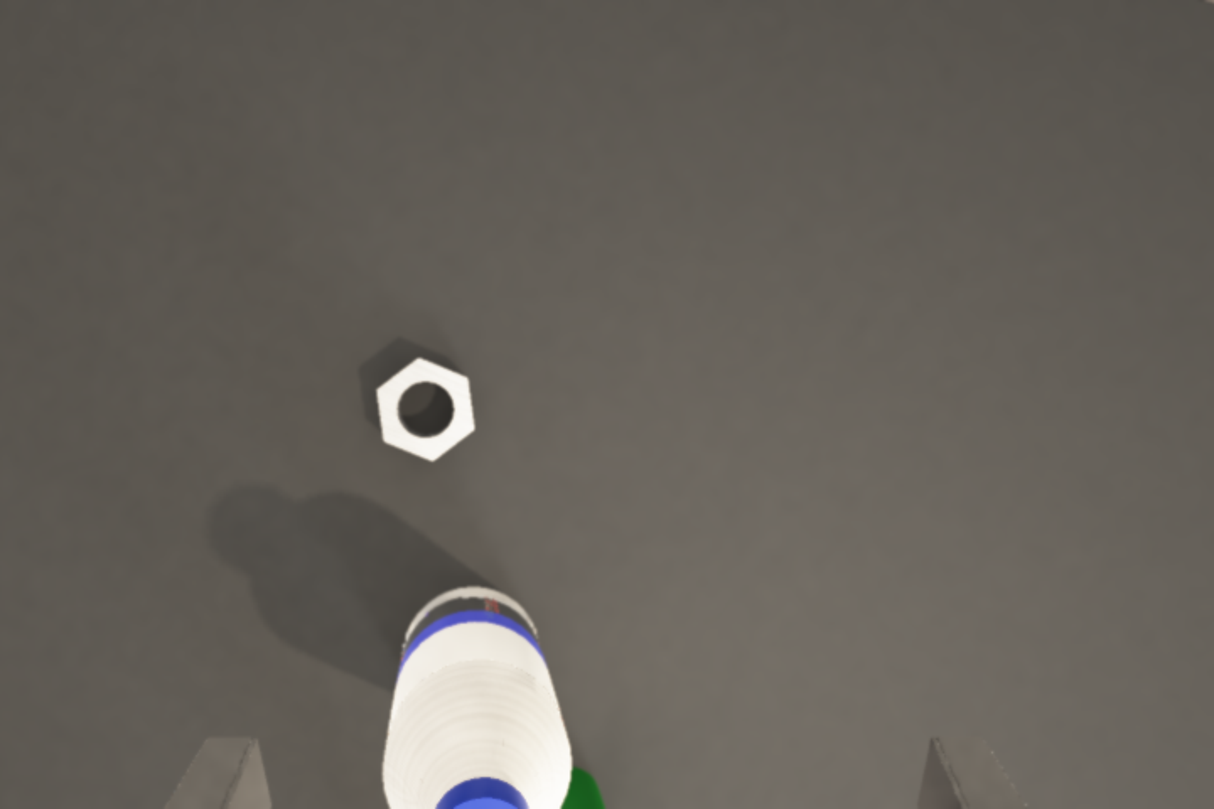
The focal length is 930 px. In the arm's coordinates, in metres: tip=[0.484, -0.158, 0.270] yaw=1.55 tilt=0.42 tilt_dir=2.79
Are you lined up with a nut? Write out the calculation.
Nut: pixel (415, 439)
Where the gripper would land: (492, 472)
Error right in the picture ≈ -0.033 m
Error up in the picture ≈ 0.017 m
Picture right, in the arm's axes = (cos(yaw), sin(yaw)) = (cos(1.55), sin(1.55)) = (0.021, 1.000)
Picture up, in the arm's axes = (-sin(yaw), cos(yaw)) = (-1.000, 0.021)
Move = error right * picture right + error up * picture up = -0.033 * (0.021, 1.000) + 0.017 * (-1.000, 0.021) = (-0.018, -0.033) m
New position = tip + move = (0.484, -0.158) + (-0.018, -0.033) = (0.466, -0.191) m
Length of the move = sqrt((-0.018)^2 + (-0.033)^2) = 0.038 m
Lined up (within 0.02 m)? 0.038 >= 0.02, so no
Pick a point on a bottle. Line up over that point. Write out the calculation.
Bottle: pixel (474, 712)
Where the gripper would land: (492, 472)
Error right in the picture ≈ -0.012 m
Error up in the picture ≈ -0.060 m
Picture right, in the arm's axes = (cos(yaw), sin(yaw)) = (cos(1.55), sin(1.55)) = (0.021, 1.000)
Picture up, in the arm's axes = (-sin(yaw), cos(yaw)) = (-1.000, 0.021)
Move = error right * picture right + error up * picture up = -0.012 * (0.021, 1.000) + (-0.060) * (-1.000, 0.021) = (0.060, -0.013) m
New position = tip + move = (0.484, -0.158) + (0.060, -0.013) = (0.544, -0.171) m
Length of the move = sqrt(0.060^2 + (-0.013)^2) = 0.061 m
Lined up before moving (within 0.02 m)? 0.061 >= 0.02, so no
